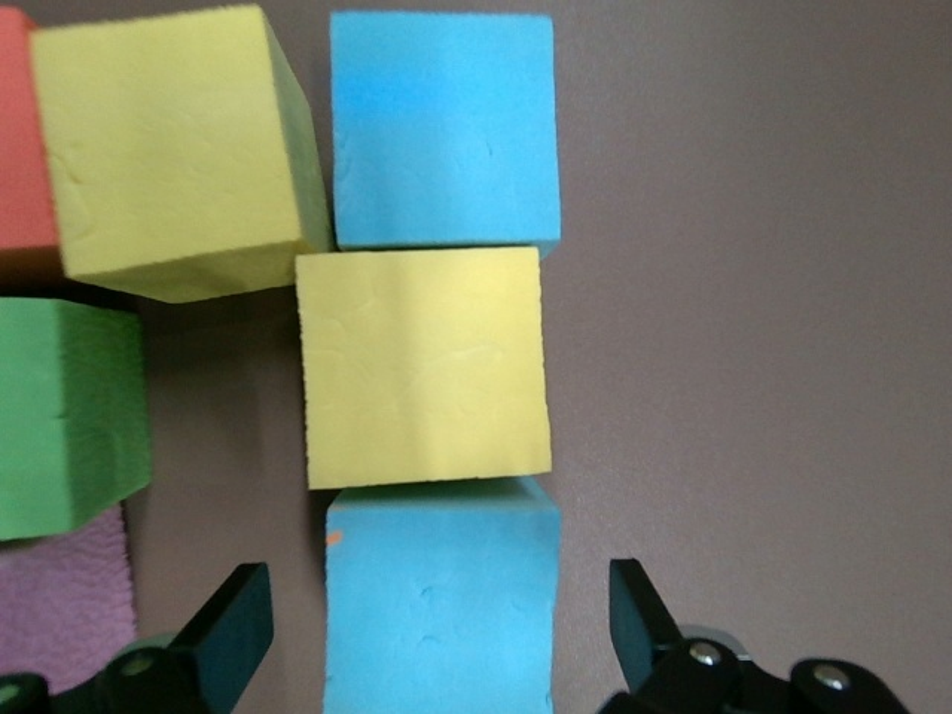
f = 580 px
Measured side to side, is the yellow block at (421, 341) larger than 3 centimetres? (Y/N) Y
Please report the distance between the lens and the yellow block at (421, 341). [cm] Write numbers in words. fifteen centimetres
